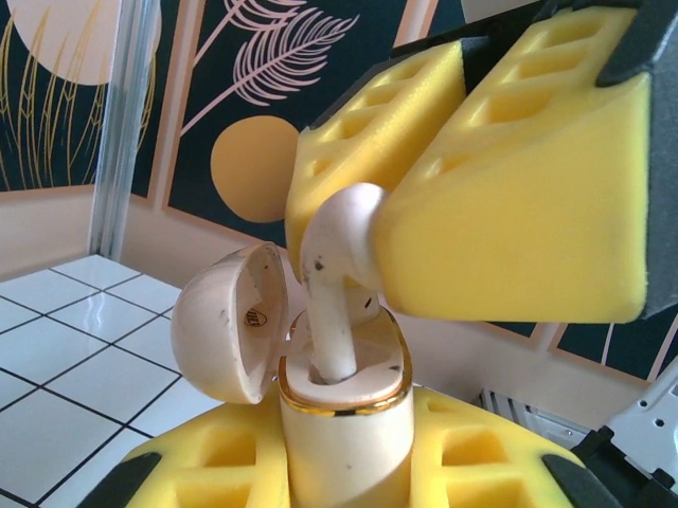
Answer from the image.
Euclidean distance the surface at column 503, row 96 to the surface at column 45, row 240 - 79 cm.
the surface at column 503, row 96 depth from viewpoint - 6 cm.
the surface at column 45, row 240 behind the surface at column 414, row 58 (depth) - 57 cm.
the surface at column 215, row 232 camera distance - 75 cm.
